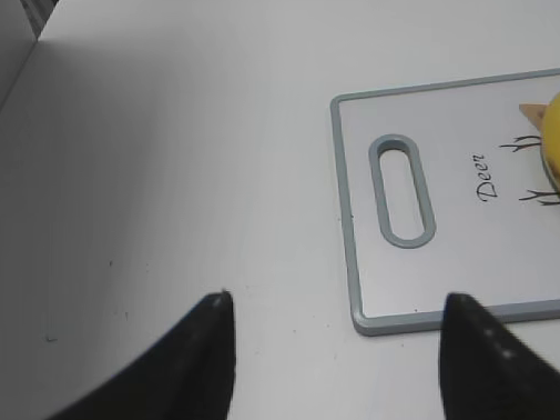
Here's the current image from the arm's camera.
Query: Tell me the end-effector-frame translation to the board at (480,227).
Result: right 4.2 in, then down 3.5 in, then forward 10.0 in
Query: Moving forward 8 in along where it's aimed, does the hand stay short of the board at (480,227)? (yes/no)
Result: yes
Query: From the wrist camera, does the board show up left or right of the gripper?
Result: right
